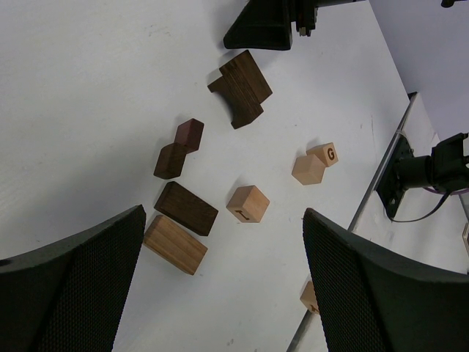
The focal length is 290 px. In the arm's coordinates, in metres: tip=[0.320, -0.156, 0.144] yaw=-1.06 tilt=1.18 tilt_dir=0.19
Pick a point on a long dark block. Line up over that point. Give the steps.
Long dark block: pixel (178, 203)
Where the gripper would land: (135, 220)
Gap right in the picture ≈ 0.034 m
Gap up in the picture ≈ 0.016 m
Picture right, in the arm's axes = (cos(yaw), sin(yaw)) = (cos(-1.06), sin(-1.06)) = (0.489, -0.872)
Picture up, in the arm's axes = (-sin(yaw), cos(yaw)) = (0.872, 0.489)
Move = gap right × picture right + gap up × picture up = 0.034 × (0.489, -0.872) + 0.016 × (0.872, 0.489) = (0.031, -0.022) m
Target = tip + move = (0.320, -0.156) + (0.031, -0.022) = (0.351, -0.178) m
Distance to move = √(0.031² + (-0.022)²) = 0.038 m
Lined up already (within 0.02 m)? 0.038 ≥ 0.02, so no
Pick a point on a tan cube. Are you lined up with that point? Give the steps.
Tan cube: pixel (248, 204)
Where the gripper would land: (135, 220)
Gap right in the picture ≈ 0.109 m
Gap up in the picture ≈ 0.019 m
Picture right, in the arm's axes = (cos(yaw), sin(yaw)) = (cos(-1.06), sin(-1.06)) = (0.489, -0.872)
Picture up, in the arm's axes = (-sin(yaw), cos(yaw)) = (0.872, 0.489)
Move = gap right × picture right + gap up × picture up = 0.109 × (0.489, -0.872) + 0.019 × (0.872, 0.489) = (0.070, -0.086) m
Target = tip + move = (0.320, -0.156) + (0.070, -0.086) = (0.390, -0.242) m
Distance to move = √(0.070² + (-0.086)²) = 0.111 m
Lined up (within 0.02 m)? 0.111 ≥ 0.02, so no
